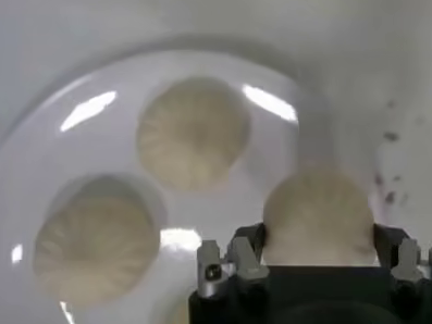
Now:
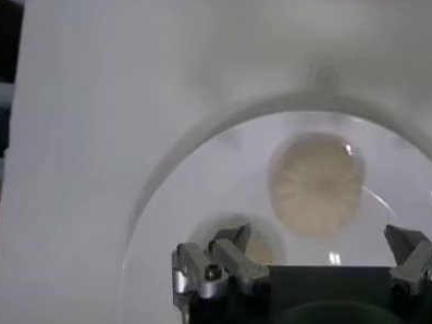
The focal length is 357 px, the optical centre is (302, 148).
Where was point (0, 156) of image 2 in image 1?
out of view
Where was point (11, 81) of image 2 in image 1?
out of view
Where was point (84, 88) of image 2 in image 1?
out of view
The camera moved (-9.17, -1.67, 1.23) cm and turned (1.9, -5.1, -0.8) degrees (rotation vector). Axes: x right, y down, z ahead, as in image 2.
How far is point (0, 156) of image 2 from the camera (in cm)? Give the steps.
Same point in image 1: out of view, so can't triangulate
Depth: about 78.8 cm
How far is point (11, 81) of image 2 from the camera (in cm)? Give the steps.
Same point in image 1: out of view, so can't triangulate
Depth: about 76.3 cm
